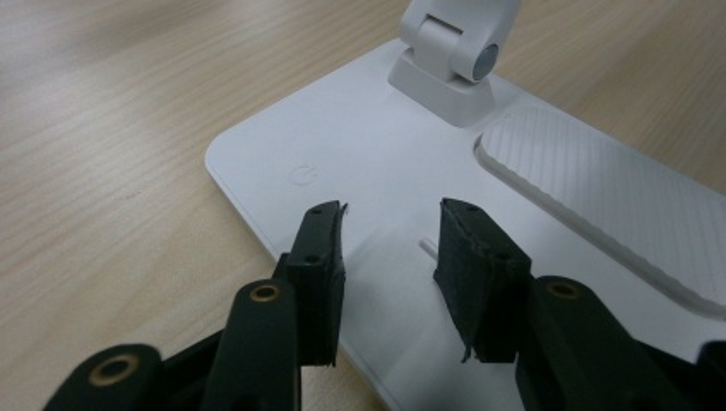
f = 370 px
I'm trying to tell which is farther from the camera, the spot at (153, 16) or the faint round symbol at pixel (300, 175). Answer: The spot at (153, 16)
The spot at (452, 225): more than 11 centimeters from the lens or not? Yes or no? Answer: No
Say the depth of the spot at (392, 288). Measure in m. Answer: Approx. 0.108 meters
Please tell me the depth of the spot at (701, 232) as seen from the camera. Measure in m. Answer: Approx. 0.108 meters
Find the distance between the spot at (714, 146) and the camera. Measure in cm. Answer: Approx. 15.7 centimeters
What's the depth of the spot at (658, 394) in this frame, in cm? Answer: Approx. 4.6 centimeters
